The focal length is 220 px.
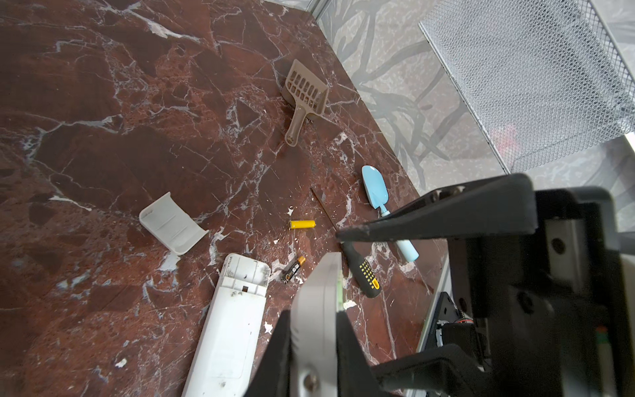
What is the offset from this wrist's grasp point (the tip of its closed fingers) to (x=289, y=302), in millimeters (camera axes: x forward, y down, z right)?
(188, 73, -33)

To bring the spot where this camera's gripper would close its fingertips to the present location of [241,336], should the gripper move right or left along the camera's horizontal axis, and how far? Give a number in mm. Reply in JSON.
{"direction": "left", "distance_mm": 73}

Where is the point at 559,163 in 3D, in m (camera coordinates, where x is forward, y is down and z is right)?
(0.479, -0.069, 0.524)

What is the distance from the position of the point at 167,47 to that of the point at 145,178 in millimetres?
187

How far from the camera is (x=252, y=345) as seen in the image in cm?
22.4

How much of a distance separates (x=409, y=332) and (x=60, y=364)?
0.438 metres

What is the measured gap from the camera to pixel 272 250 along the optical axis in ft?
0.956

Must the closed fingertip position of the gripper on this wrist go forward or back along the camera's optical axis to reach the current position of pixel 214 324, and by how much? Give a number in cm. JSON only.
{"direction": "forward", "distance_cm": 11.7}

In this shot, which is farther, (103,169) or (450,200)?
(103,169)

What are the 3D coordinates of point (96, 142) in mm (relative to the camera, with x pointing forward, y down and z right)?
(218, -50, -216)

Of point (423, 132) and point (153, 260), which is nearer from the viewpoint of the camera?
point (153, 260)

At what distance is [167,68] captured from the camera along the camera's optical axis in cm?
29.1

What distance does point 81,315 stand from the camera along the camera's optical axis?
17.4 centimetres

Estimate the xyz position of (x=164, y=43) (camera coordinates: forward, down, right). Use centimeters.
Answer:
(30.2, -19.6, -20.7)

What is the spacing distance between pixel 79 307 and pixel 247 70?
0.357 meters

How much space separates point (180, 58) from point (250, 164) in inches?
6.56

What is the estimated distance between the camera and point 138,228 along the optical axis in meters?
0.215

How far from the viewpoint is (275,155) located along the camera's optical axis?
0.351 meters

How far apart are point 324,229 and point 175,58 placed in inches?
12.26

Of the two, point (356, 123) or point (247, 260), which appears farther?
point (356, 123)

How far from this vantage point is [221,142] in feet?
0.989

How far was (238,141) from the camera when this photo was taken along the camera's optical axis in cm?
31.9

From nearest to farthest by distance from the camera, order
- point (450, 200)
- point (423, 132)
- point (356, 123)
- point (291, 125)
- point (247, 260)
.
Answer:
point (450, 200)
point (247, 260)
point (291, 125)
point (356, 123)
point (423, 132)

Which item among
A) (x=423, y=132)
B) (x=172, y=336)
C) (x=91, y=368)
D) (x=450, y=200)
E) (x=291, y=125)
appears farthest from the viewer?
(x=423, y=132)

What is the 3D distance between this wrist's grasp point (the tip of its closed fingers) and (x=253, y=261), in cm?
18.2

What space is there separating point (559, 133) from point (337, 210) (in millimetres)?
441

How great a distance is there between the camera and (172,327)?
0.205m
